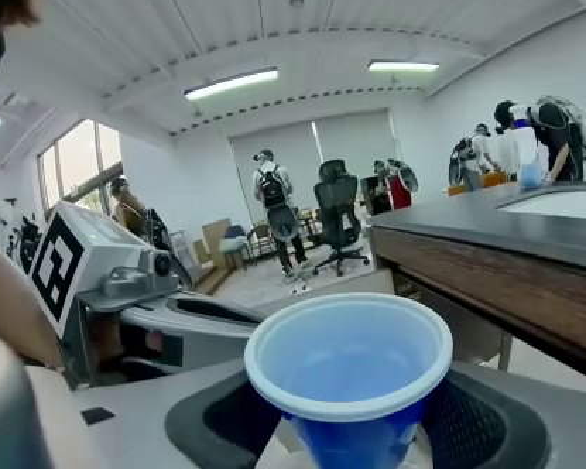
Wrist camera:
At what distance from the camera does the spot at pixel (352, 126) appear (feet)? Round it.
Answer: roughly 14 ft
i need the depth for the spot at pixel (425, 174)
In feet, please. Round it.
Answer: roughly 14 ft
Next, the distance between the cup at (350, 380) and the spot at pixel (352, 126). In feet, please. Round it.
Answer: roughly 17 ft
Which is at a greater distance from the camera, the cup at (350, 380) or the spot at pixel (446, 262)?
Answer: the spot at pixel (446, 262)
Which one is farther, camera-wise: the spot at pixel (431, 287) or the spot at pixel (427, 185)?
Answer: the spot at pixel (427, 185)
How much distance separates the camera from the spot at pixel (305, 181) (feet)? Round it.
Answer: roughly 15 ft
